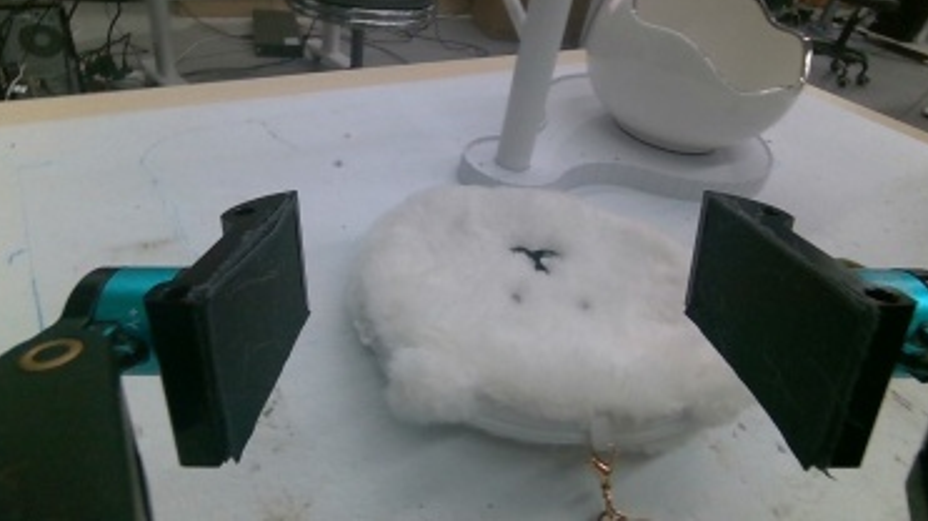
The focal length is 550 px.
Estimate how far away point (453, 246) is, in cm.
21.4
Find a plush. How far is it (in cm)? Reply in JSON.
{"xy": [534, 339], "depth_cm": 17.4}
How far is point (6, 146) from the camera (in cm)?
27.1
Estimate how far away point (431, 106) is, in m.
0.384
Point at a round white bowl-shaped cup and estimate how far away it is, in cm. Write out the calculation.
Pixel: (694, 63)
Edge pixels: (602, 10), (781, 115)
Size in the image = √((781 - 602)² + (115 - 10)²) = 208 px
Real size ≈ 12.3 cm
Depth = focal length · real size / size in the image = 550 · 12.3 / 208 = 32.5 cm
